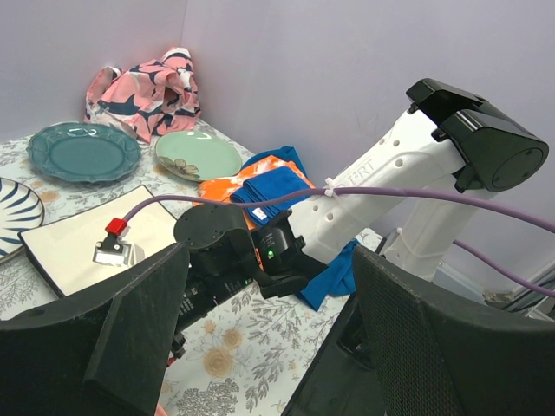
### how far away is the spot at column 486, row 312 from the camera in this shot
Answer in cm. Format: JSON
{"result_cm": 7.7}

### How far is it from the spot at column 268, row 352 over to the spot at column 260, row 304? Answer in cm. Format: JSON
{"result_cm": 8.1}

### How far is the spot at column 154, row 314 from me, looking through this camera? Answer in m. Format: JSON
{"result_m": 0.109}

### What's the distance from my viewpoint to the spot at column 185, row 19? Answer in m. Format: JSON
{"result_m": 0.888}

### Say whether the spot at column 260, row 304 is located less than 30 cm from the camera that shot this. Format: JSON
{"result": false}

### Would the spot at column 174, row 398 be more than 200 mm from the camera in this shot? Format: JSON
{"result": true}

